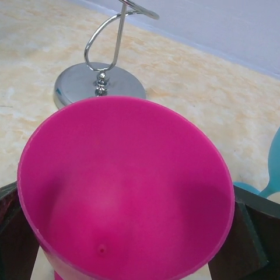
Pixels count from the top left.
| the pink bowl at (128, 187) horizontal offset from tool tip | Right: 4 millimetres |
